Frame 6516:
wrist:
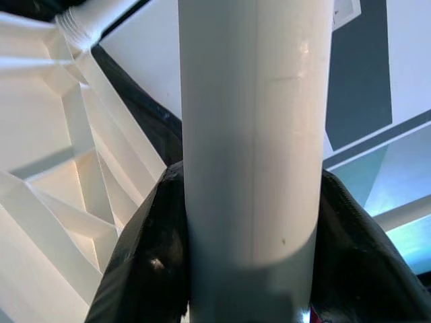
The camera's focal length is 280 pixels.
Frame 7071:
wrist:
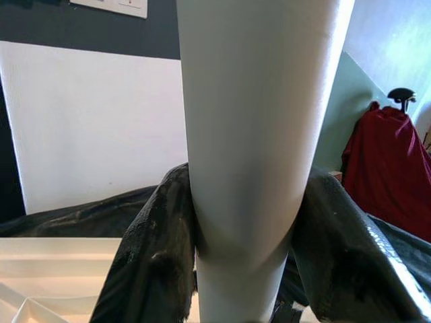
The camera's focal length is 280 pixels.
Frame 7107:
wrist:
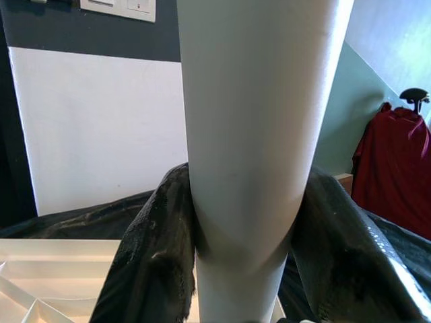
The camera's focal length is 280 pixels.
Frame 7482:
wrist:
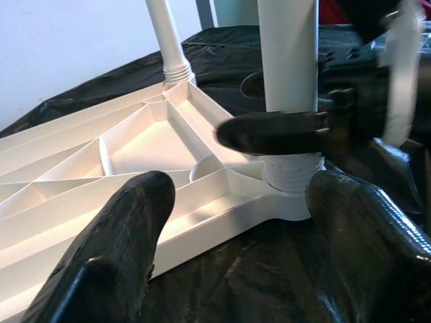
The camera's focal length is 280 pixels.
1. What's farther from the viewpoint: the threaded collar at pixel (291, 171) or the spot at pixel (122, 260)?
the threaded collar at pixel (291, 171)
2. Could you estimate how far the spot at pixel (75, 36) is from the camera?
about 23.0 inches
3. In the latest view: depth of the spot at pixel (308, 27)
about 6.1 inches
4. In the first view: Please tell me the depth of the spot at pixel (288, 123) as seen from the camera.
about 2.2 inches
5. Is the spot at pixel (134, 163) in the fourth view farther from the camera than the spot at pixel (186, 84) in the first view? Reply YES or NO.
YES
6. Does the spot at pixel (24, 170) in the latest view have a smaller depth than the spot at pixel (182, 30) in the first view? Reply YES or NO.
NO
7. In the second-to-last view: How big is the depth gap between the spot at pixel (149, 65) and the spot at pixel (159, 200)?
about 20.8 inches
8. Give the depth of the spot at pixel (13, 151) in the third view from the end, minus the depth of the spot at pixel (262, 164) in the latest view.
11.1 inches
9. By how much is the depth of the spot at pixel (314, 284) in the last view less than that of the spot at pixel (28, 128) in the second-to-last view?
12.7 inches
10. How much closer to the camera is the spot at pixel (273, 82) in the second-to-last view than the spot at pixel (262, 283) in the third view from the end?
1.1 inches
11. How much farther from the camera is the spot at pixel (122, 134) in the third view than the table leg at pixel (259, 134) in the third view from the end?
21.6 inches
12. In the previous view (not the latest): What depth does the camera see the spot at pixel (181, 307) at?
about 2.5 inches
